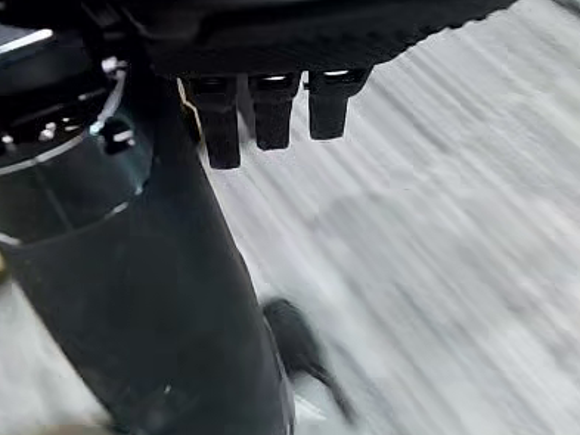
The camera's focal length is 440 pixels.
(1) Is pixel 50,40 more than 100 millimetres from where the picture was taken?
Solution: no
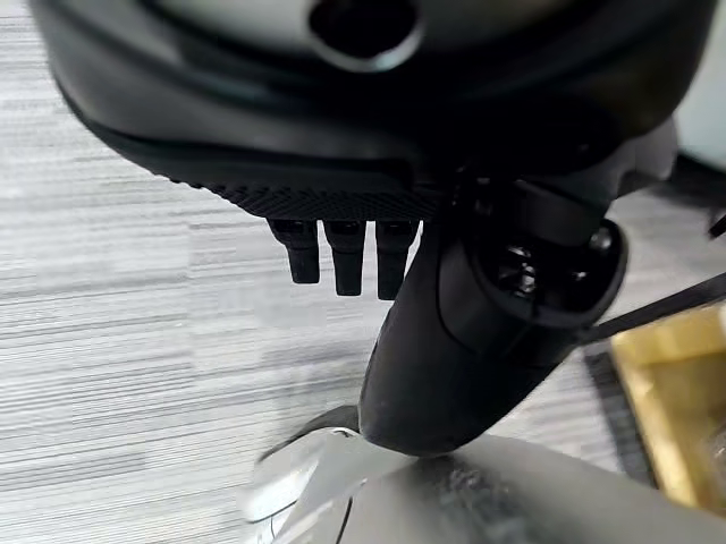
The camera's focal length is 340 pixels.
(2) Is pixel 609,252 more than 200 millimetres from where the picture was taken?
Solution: no
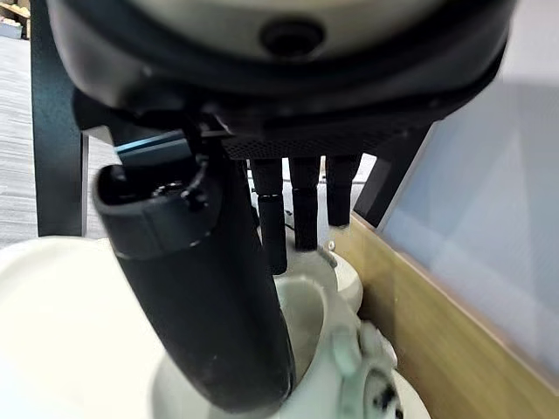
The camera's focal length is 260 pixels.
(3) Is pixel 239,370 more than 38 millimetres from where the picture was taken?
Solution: yes
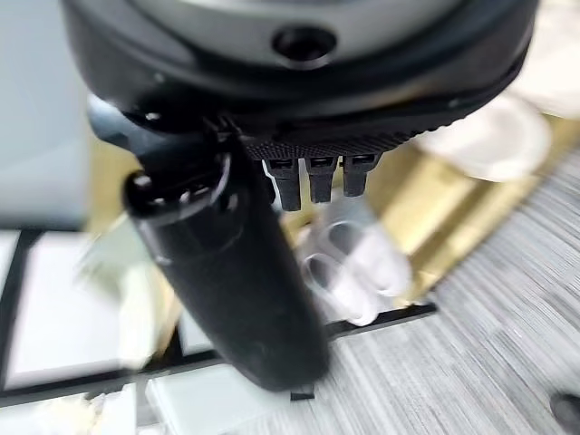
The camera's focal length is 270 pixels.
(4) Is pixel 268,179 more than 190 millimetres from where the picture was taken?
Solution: no
